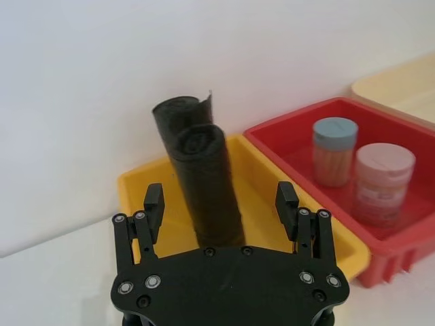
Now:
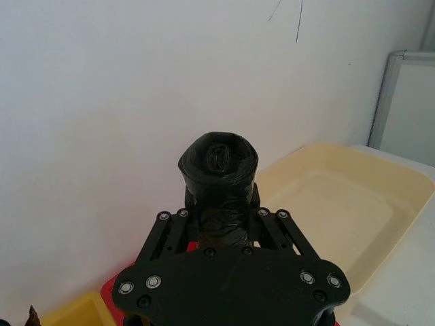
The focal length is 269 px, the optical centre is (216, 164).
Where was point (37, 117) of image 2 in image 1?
out of view
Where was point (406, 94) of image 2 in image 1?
out of view
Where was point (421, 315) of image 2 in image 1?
out of view
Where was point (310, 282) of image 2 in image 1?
on the gripper
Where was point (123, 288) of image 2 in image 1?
on the gripper
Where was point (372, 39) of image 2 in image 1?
out of view
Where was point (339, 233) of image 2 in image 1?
out of view
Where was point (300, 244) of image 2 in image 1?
on the gripper
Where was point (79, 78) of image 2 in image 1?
out of view
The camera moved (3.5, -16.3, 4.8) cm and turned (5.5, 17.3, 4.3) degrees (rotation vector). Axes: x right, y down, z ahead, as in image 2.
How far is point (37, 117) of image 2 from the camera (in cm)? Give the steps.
Same point in image 1: out of view, so can't triangulate
Estimated depth: about 26.2 cm
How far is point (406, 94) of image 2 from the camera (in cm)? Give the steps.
Same point in image 1: out of view, so can't triangulate
Estimated depth: about 81.7 cm
